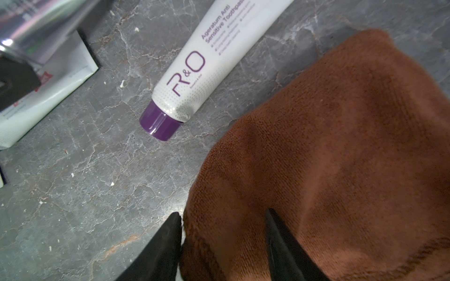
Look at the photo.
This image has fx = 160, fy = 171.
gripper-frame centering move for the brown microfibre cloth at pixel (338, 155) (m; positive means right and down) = 0.074, -0.033
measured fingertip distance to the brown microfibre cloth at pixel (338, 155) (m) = 0.084
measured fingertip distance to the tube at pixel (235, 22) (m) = 0.122
